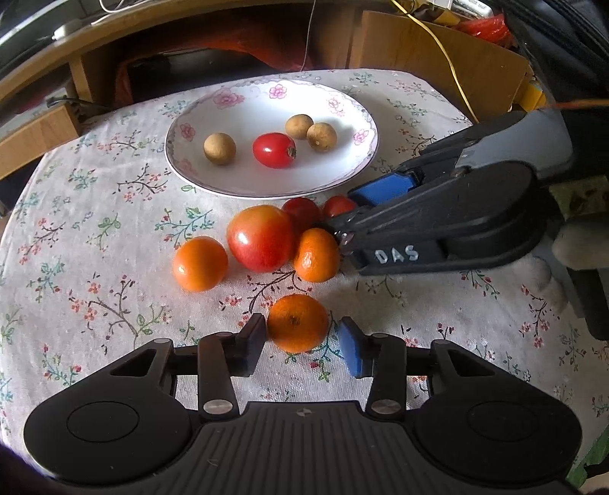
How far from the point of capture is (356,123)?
242mm

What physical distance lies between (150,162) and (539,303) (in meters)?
0.377

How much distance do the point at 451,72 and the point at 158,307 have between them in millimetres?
539

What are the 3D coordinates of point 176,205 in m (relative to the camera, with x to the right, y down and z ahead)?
(-0.102, -0.042, 0.210)

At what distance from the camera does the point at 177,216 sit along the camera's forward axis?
0.674 ft

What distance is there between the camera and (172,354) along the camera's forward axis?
8.7cm

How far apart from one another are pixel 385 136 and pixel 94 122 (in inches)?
15.05

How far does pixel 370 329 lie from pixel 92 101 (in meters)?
0.444

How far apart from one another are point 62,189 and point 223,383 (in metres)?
0.290

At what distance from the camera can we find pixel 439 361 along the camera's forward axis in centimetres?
7.9

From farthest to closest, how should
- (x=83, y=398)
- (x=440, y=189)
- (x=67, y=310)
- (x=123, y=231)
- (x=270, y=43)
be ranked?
1. (x=270, y=43)
2. (x=123, y=231)
3. (x=67, y=310)
4. (x=440, y=189)
5. (x=83, y=398)

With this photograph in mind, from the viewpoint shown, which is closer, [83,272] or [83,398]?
[83,398]

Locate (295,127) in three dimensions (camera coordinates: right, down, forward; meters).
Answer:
(-0.007, -0.114, 0.234)

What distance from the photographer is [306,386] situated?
0.492 feet

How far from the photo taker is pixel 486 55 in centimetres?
35.1

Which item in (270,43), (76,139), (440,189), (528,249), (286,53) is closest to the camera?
(528,249)

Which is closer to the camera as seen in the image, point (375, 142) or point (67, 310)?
point (67, 310)

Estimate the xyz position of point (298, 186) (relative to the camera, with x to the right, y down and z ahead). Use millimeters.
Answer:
(-4, -54, 216)

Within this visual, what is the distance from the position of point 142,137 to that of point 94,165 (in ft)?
0.209

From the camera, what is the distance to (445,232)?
0.082 m

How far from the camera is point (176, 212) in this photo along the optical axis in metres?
0.207

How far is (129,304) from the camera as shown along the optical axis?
0.164m

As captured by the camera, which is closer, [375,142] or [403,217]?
[403,217]
